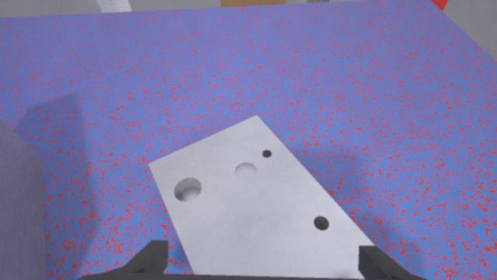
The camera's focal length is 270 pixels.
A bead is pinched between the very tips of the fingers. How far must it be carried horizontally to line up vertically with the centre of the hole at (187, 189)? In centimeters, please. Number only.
8.1

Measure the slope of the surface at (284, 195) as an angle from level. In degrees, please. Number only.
0

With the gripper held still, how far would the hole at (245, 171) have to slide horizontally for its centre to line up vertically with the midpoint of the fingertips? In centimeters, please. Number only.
7.4

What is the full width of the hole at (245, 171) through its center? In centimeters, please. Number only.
1.7

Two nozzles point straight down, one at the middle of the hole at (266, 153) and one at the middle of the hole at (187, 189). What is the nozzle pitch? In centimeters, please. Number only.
7.0

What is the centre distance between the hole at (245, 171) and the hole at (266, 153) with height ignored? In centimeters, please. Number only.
2.4

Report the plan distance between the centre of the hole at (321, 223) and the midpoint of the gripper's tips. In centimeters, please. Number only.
5.0

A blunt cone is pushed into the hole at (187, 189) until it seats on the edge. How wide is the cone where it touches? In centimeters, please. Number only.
2.1

